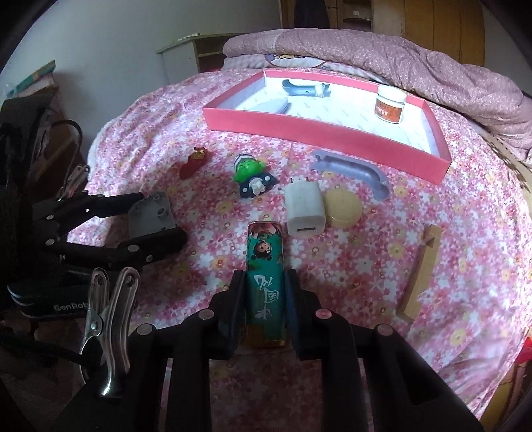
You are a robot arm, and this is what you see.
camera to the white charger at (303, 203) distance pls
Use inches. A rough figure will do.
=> The camera is 5 in from the white charger at (303, 203).
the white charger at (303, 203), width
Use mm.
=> Roughly 25 mm.
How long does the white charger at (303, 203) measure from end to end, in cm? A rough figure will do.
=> I'd guess 4 cm.
